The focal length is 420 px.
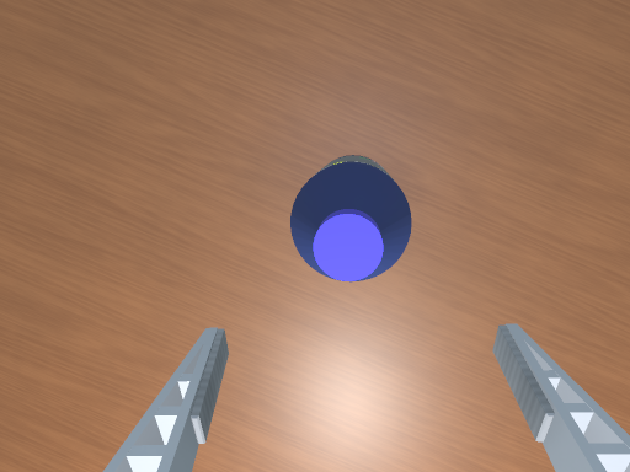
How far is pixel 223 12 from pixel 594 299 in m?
0.37

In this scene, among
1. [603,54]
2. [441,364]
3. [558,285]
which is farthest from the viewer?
[441,364]

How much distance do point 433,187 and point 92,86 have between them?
0.29m

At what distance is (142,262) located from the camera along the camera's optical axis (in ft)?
1.23

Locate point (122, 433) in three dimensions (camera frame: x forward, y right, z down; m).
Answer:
(0.419, -0.193, 0.198)

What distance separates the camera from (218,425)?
1.332 feet

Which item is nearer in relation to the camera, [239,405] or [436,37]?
[436,37]

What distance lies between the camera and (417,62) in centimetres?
31.5

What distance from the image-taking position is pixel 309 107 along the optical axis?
330 millimetres

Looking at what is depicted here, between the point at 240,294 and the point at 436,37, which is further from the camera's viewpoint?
the point at 240,294

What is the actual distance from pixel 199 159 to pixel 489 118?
23.2cm

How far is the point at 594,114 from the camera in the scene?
31.1 centimetres

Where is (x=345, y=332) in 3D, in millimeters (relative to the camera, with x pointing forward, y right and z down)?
(370, 27, 86)

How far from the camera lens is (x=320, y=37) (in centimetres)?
31.8

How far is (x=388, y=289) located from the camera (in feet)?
1.17

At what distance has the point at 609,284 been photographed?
1.109 feet

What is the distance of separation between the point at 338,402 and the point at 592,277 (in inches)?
9.48
